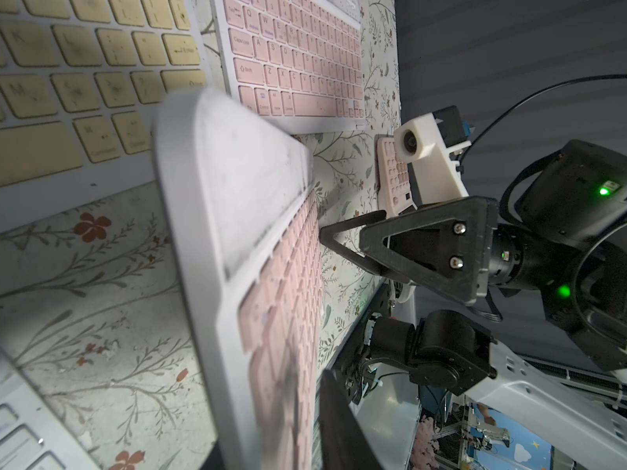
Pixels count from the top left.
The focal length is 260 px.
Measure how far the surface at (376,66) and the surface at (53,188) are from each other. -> Straight-line distance, the surface at (376,66) to the surface at (53,188): 0.439 m.
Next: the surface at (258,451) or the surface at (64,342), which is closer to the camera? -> The nearer to the camera, of the surface at (258,451) and the surface at (64,342), is the surface at (258,451).
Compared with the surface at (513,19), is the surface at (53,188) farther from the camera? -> no
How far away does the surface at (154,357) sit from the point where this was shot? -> The camera's distance to the surface at (154,357) comes out to 0.146 m.
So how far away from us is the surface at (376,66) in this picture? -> The surface at (376,66) lies at roughly 0.418 m from the camera.
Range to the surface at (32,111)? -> The range from the camera to the surface at (32,111) is 0.095 m.
